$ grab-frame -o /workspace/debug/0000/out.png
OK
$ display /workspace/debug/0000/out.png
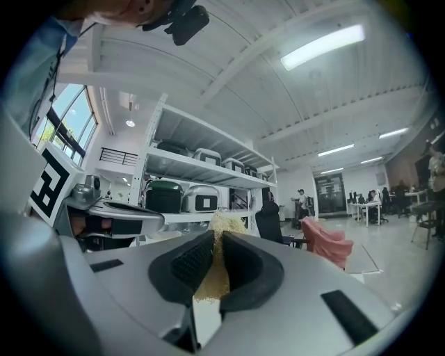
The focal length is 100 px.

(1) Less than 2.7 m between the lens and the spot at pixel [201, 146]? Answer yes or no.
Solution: Yes.
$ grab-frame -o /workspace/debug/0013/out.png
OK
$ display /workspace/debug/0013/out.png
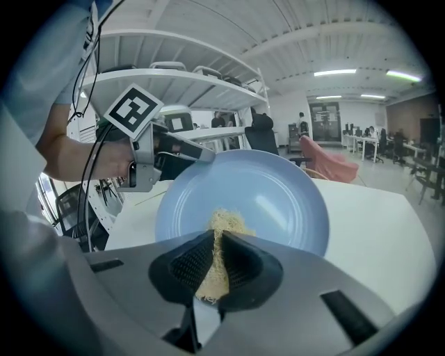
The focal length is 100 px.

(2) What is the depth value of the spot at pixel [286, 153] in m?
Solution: 3.94 m.
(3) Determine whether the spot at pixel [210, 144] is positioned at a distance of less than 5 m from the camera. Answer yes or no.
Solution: Yes.
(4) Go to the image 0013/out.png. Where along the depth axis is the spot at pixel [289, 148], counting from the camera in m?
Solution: 4.12 m.
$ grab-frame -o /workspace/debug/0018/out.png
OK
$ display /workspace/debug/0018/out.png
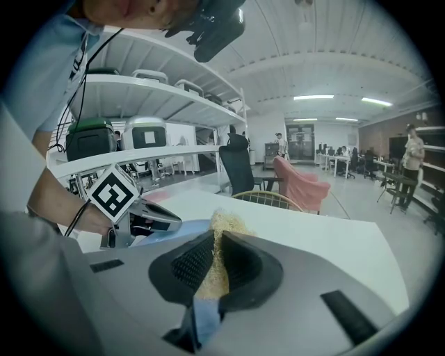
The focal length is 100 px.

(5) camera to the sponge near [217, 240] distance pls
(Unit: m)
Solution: 0.11 m.
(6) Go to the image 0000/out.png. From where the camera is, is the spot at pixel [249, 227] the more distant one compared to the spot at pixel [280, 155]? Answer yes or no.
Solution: No.
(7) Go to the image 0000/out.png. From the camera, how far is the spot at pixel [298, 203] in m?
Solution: 4.04 m.
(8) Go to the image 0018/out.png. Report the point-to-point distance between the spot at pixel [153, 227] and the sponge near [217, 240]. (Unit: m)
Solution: 0.15 m.
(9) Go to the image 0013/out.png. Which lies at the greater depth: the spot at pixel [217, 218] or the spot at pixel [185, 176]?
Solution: The spot at pixel [185, 176].
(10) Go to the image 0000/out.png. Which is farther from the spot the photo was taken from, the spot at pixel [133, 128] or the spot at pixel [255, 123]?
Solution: The spot at pixel [133, 128].
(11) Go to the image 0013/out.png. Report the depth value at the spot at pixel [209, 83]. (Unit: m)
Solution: 0.66 m.
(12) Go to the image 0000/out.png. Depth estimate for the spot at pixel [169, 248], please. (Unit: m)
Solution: 0.07 m.
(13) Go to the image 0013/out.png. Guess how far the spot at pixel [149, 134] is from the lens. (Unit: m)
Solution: 0.13 m.
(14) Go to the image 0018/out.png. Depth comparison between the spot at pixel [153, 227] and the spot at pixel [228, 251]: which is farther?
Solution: The spot at pixel [153, 227].
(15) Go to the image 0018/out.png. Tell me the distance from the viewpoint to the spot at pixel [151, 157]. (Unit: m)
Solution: 0.51 m.
